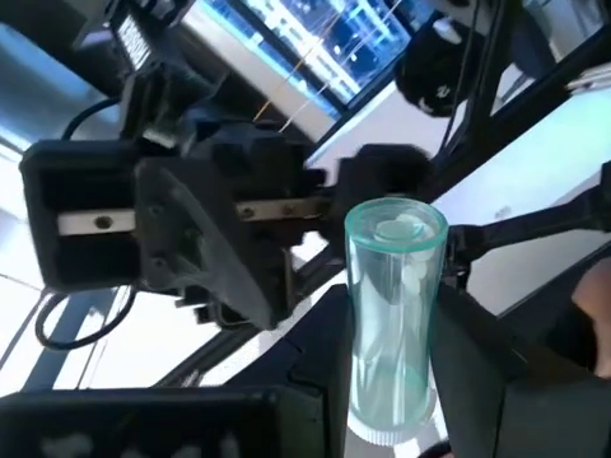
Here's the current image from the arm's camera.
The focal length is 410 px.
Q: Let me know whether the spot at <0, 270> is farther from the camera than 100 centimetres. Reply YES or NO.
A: YES.
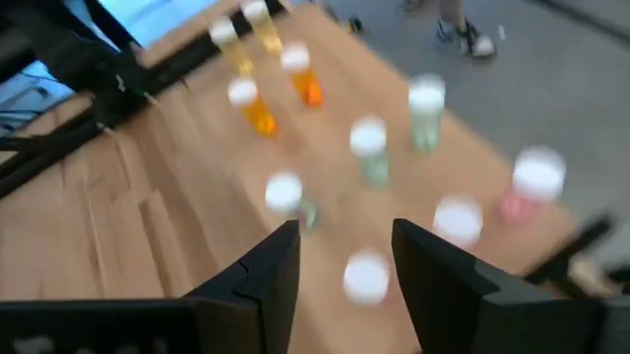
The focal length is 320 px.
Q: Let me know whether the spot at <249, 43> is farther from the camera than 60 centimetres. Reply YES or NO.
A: NO.
